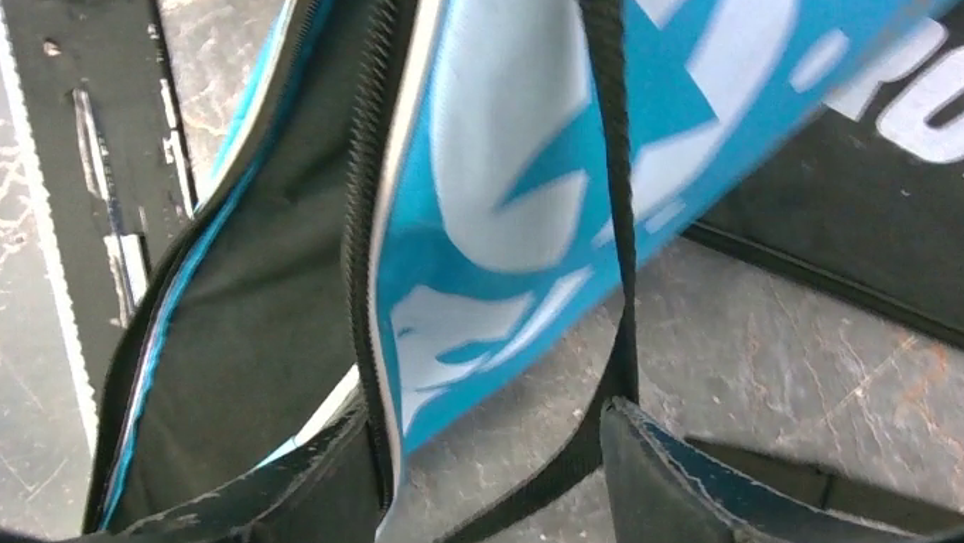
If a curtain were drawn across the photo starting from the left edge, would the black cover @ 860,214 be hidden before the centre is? no
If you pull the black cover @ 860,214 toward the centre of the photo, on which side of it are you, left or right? left
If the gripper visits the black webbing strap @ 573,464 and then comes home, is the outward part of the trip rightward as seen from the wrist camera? yes
